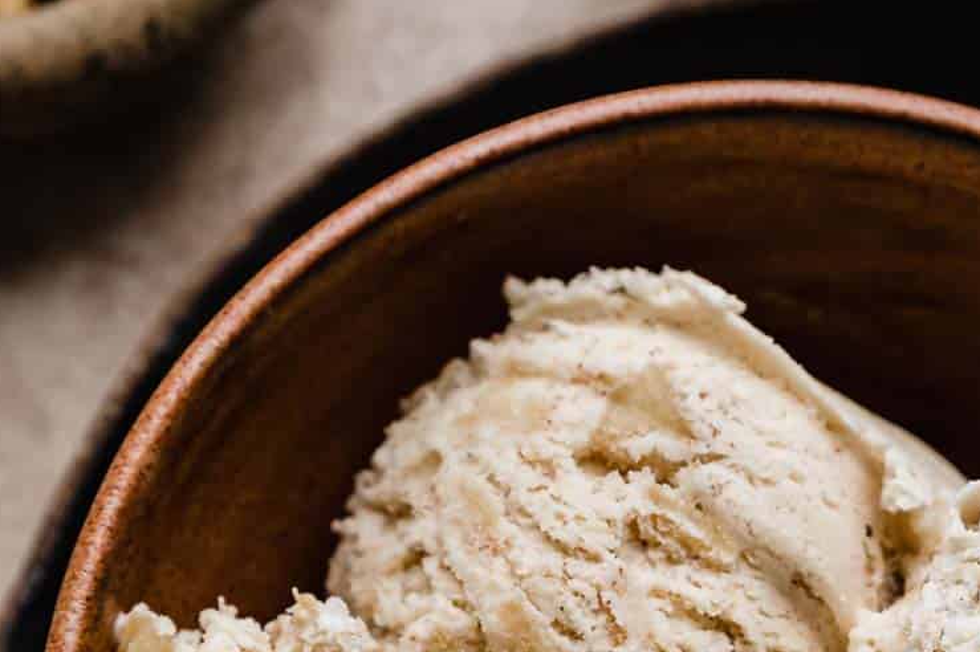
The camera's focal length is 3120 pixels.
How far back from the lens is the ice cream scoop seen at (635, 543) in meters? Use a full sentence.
The camera is separated from the ice cream scoop seen at (635, 543) by 0.324 m.
